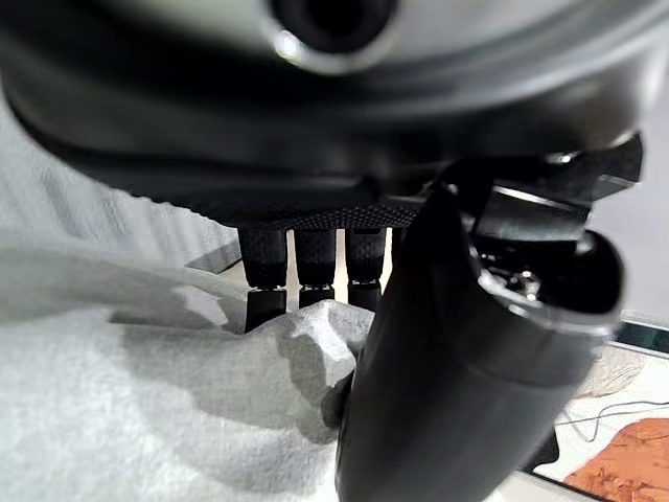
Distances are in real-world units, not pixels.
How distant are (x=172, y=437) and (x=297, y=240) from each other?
2.99 inches

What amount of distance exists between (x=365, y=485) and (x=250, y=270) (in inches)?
3.35

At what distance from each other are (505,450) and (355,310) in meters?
0.070

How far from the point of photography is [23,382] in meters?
0.078

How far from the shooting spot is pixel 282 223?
0.092 metres

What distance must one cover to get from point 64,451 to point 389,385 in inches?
3.13

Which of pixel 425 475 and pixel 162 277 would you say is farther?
pixel 162 277

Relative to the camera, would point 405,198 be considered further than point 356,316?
No

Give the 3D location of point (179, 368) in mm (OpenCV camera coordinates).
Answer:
(-50, 31, 92)

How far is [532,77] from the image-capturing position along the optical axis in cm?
4.4

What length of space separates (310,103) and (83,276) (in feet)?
0.393

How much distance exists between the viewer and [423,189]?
0.068 metres

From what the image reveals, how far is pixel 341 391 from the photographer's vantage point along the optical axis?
3.51 inches

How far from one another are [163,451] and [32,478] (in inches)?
1.06

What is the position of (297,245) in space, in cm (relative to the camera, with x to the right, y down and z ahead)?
(-2.2, -0.7, 13.1)

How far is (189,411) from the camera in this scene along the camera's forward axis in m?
0.088

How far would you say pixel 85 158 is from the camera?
0.055 metres

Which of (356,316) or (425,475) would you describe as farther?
(356,316)

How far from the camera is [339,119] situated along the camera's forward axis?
1.90 inches

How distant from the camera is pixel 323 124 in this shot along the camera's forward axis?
0.049m

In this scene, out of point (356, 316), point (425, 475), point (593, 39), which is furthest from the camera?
point (356, 316)

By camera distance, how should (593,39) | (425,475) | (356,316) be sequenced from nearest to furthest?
(593,39)
(425,475)
(356,316)

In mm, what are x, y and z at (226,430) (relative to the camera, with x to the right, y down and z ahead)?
(-34, 46, 87)
